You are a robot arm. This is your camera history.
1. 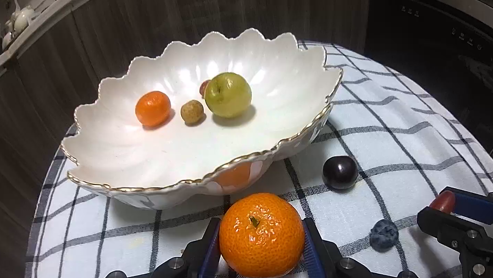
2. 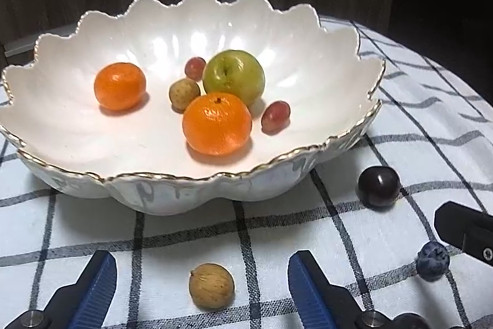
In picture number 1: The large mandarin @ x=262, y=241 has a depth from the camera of 0.09 metres.
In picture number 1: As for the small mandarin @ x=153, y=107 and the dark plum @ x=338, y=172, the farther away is the small mandarin.
